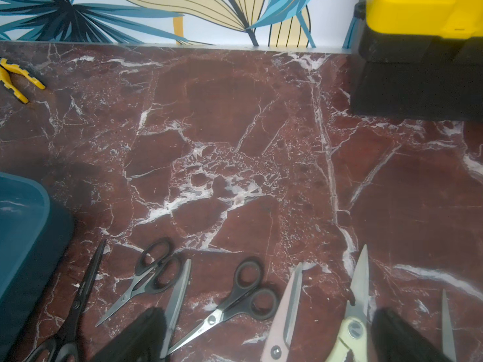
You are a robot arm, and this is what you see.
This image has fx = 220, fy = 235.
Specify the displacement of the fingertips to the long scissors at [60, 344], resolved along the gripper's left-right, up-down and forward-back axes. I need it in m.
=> left: 0.242, then down: 0.174, then forward: 0.091
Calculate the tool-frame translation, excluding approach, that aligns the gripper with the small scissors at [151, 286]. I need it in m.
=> left: 0.141, then down: 0.126
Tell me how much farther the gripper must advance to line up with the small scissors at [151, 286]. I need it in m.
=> 0.128
